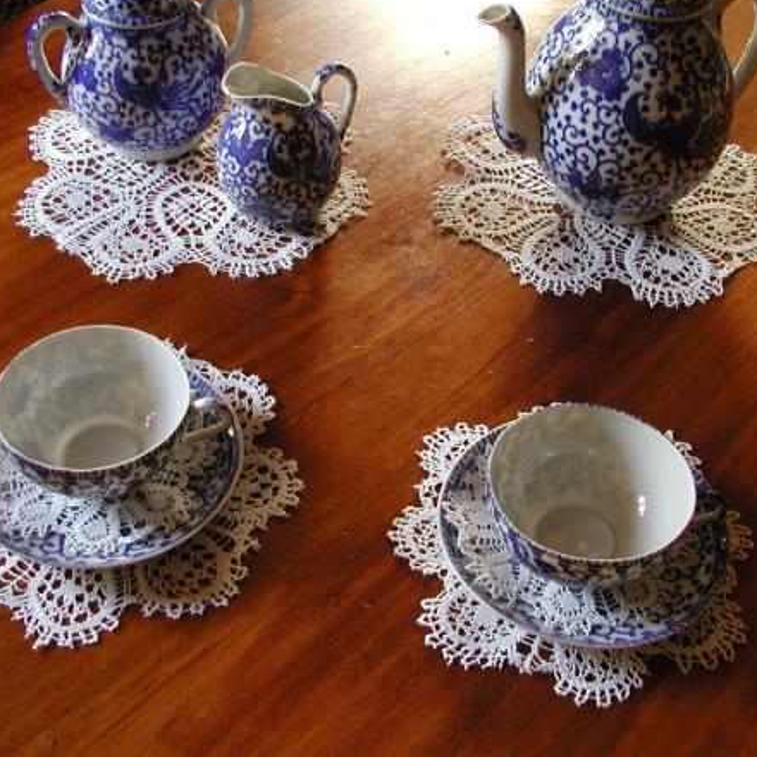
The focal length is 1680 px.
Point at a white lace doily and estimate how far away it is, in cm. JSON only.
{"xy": [136, 584], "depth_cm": 82.7}
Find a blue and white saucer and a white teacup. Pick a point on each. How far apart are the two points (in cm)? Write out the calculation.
Blue and white saucer: pixel (573, 604), depth ≈ 82.0 cm
White teacup: pixel (98, 410), depth ≈ 88.9 cm
Difference across the image ≈ 26.1 cm
Depth difference = 88.9 - 82.0 = 6.9 cm
Straight-line distance = √(difference across the image² + depth difference²) = √(26.1² + 6.9²) = 27.0 cm
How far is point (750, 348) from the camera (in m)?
0.978
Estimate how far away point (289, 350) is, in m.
0.956
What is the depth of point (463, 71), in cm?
119.2
